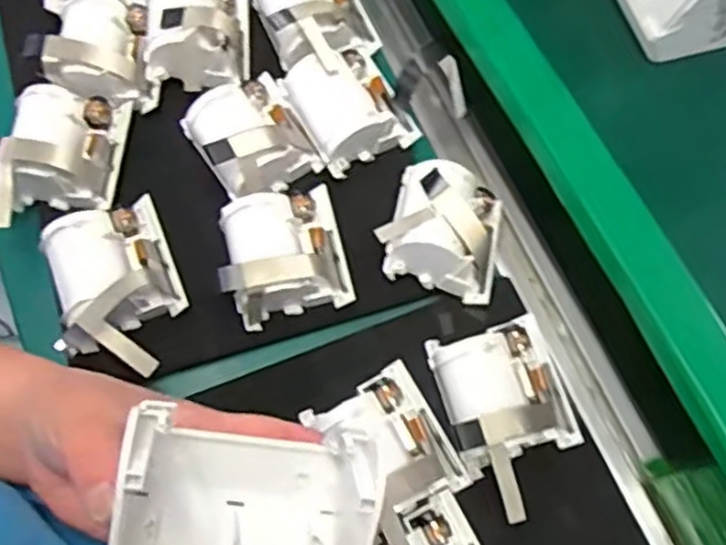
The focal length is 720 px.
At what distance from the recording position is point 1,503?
0.304m

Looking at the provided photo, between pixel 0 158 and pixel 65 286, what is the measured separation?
85 mm

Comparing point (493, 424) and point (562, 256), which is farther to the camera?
point (562, 256)

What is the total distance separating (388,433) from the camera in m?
0.391

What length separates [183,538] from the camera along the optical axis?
0.286 m

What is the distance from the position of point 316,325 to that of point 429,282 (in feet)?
0.248

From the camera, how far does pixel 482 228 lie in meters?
0.452

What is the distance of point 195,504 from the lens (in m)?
0.294

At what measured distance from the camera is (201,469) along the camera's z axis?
0.298 m

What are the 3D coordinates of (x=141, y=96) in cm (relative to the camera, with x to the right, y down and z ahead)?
(-15.0, -11.9, 48.2)

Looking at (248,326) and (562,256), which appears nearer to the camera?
(248,326)

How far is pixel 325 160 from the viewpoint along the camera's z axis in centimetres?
47.6

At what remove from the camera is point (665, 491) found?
42.2 centimetres

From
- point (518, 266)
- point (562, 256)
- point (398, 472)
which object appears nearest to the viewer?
point (398, 472)

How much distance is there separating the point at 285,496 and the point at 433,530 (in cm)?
11.4

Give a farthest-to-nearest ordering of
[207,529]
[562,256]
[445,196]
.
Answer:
[562,256], [445,196], [207,529]

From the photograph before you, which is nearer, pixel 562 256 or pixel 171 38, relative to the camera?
pixel 171 38

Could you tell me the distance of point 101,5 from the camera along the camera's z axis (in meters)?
0.478

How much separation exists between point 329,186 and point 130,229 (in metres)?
0.129

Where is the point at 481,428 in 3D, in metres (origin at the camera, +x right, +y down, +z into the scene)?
(0.062, 0.082, 0.381)

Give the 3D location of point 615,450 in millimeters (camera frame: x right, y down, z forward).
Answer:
(158, 111, 460)

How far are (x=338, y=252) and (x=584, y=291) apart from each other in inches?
8.70

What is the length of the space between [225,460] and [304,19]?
29.2 centimetres
